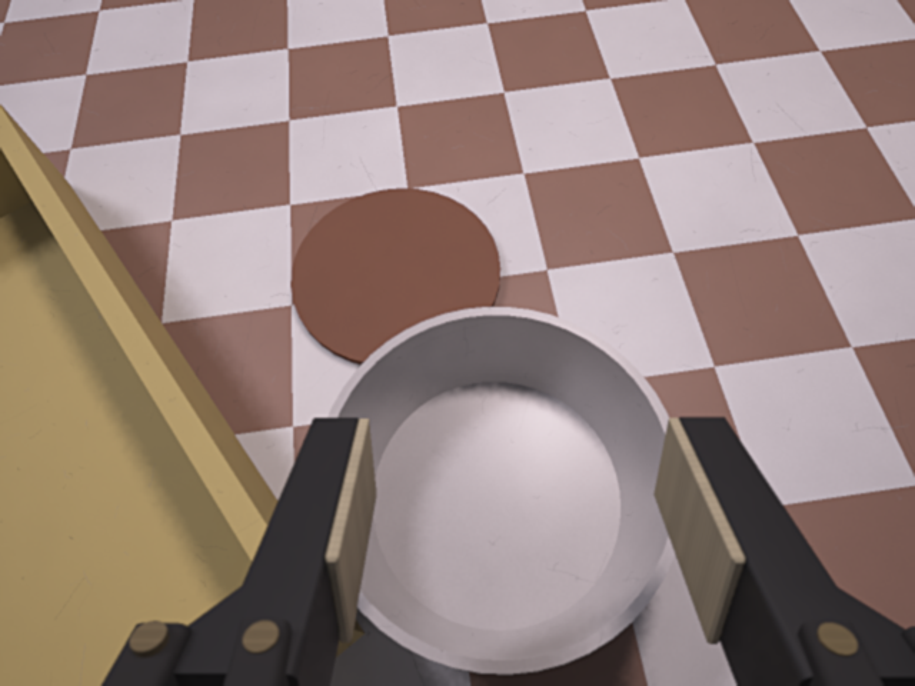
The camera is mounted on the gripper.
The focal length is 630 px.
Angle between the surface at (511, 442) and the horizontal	0°
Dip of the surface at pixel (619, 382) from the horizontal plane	84°
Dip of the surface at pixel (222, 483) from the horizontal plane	0°
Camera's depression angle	62°
